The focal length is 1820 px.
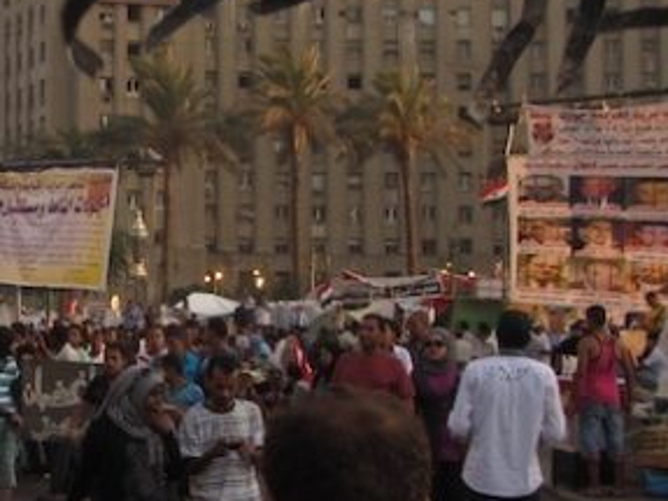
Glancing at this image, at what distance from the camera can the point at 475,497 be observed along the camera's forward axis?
9691 millimetres

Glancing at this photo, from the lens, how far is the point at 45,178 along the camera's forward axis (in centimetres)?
2210

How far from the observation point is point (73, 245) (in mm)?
21692

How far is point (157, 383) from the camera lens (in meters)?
9.36

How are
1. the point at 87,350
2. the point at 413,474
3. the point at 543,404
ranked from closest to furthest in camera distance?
the point at 413,474 < the point at 543,404 < the point at 87,350

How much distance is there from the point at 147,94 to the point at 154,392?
7006 centimetres

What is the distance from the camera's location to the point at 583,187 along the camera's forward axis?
2427 cm

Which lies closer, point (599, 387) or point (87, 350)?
point (599, 387)

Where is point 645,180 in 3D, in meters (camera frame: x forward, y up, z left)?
(24.13, 0.90, -3.98)

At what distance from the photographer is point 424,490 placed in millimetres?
2650

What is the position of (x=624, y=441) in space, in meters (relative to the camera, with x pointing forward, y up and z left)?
(19.40, -1.99, -2.99)

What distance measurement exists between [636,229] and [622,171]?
77 cm

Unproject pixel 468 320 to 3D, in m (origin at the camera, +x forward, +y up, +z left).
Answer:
(29.64, -1.12, -2.13)

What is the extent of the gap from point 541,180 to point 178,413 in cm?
1553

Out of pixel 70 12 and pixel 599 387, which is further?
pixel 599 387

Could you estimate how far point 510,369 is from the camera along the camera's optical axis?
9.67 metres

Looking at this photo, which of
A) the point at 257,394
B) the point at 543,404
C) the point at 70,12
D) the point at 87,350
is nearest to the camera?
the point at 70,12

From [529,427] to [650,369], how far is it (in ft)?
36.4

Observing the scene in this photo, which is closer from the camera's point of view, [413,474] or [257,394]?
[413,474]

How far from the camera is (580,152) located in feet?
79.8

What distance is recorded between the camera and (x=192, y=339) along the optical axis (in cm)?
1731

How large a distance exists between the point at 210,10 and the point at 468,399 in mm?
2957

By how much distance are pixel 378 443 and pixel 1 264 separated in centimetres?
2010
